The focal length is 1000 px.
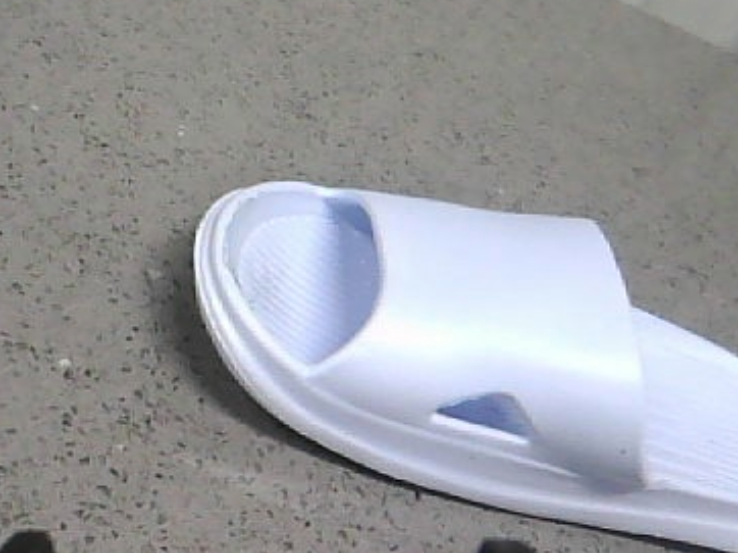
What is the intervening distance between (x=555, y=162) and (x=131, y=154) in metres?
0.215

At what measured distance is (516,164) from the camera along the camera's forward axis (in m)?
0.448

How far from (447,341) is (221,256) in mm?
65

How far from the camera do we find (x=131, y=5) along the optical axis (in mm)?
378

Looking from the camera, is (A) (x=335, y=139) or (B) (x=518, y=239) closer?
(B) (x=518, y=239)

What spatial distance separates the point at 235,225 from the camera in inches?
10.99

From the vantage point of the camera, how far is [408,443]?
279mm

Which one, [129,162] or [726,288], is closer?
[129,162]

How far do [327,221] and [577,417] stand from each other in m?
0.098

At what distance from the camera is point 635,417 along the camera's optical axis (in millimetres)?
283

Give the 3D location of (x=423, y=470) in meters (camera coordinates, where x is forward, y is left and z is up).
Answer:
(0.285, -0.015, -0.055)

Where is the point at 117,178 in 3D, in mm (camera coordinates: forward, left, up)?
(314, 80, 31)

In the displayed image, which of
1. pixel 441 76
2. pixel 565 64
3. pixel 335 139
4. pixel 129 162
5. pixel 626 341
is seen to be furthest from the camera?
pixel 565 64

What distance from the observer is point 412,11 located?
49.1 centimetres

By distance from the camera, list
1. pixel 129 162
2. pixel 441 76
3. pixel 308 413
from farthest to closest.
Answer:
pixel 441 76, pixel 129 162, pixel 308 413

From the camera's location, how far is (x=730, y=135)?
0.589 metres

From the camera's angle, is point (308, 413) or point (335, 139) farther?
point (335, 139)

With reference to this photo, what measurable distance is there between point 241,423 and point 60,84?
134 mm

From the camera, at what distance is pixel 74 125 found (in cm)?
32.0

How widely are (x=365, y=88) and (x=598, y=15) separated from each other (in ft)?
0.774

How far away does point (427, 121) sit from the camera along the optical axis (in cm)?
43.4

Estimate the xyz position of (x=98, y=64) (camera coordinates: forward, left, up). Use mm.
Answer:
(346, 94, 74)

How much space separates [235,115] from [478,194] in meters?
0.108
